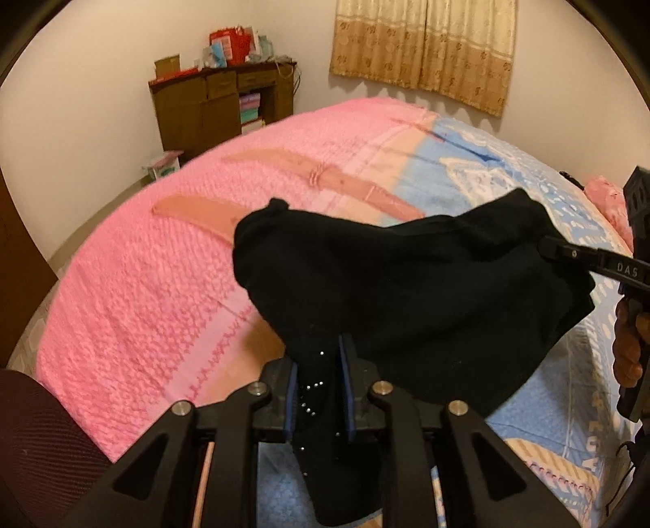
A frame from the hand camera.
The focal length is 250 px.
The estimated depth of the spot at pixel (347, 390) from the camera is 8.0 cm.
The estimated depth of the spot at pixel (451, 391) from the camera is 11.6 cm.
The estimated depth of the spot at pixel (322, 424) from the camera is 9.9 cm.
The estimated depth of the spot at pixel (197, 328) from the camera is 15.5 cm.
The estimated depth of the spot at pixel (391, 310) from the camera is 13.2 cm.
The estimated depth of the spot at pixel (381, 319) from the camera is 12.9 cm.
